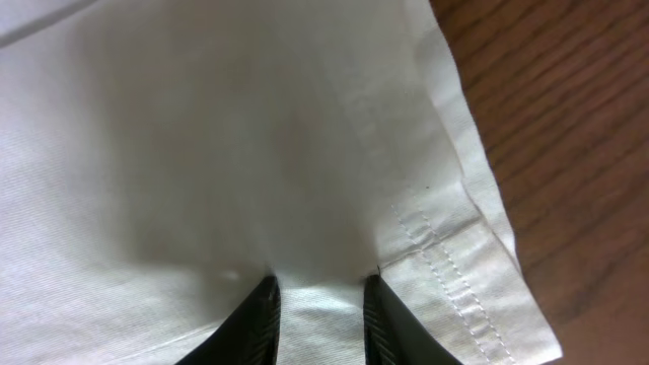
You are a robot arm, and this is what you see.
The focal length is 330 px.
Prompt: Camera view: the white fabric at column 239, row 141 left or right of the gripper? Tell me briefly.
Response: Left, as far as I can tell.

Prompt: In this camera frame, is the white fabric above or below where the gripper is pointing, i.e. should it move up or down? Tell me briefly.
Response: In the picture, up.

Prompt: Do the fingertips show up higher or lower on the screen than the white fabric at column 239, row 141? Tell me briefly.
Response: In the shot, the fingertips appear lower than the white fabric at column 239, row 141.

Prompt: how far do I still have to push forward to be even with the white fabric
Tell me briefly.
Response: Roughly 8 millimeters.

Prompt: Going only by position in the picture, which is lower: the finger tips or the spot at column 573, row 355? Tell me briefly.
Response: In the picture, the spot at column 573, row 355 appears lower than the finger tips.

